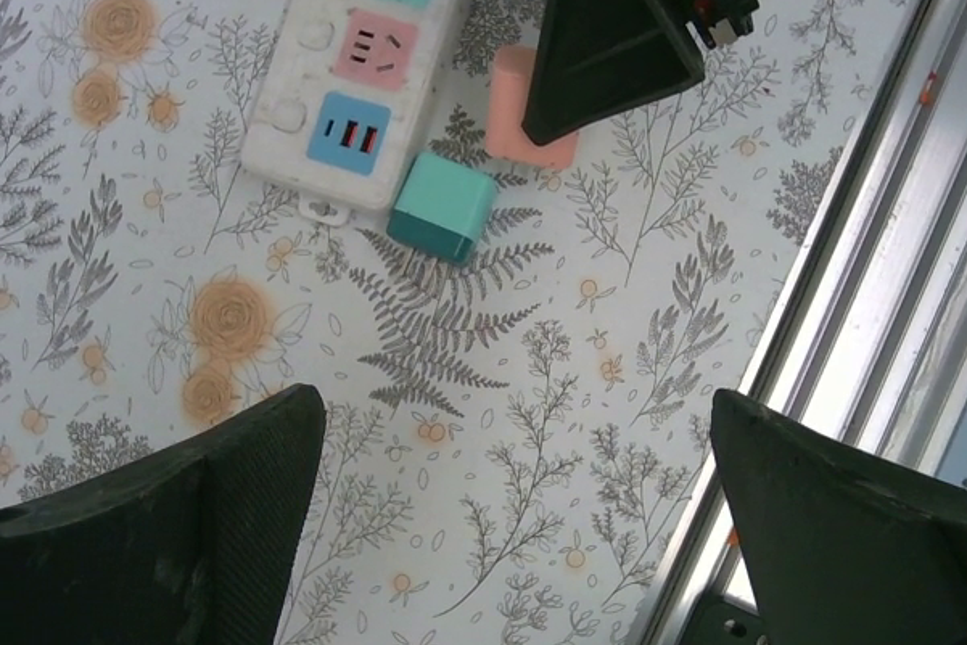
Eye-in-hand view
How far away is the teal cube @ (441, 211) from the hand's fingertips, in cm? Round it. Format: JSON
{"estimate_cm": 17}
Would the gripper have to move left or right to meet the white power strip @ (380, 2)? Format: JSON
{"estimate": "left"}
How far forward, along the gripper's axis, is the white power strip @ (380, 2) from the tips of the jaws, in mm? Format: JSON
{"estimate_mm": 228}
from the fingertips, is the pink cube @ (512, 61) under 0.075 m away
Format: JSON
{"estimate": false}
